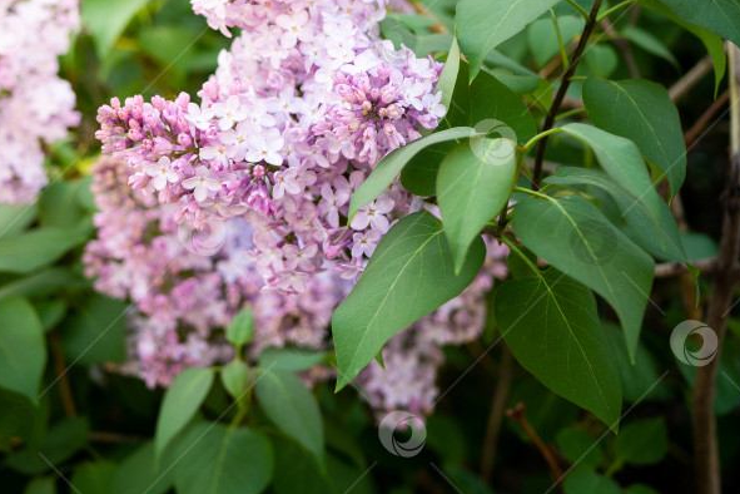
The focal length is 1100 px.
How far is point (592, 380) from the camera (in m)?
0.393
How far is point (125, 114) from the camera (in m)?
0.424
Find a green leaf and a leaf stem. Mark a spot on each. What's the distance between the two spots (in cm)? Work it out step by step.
Green leaf: pixel (397, 290), depth ≈ 38.9 cm
Leaf stem: pixel (584, 38), depth ≈ 43.6 cm
Difference in the image plane ≈ 12.3 cm
Depth difference = 43.6 - 38.9 = 4.7 cm
Total distance = √(difference in the image plane² + depth difference²) = √(12.3² + 4.7²) = 13.2 cm
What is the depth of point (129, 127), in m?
0.425
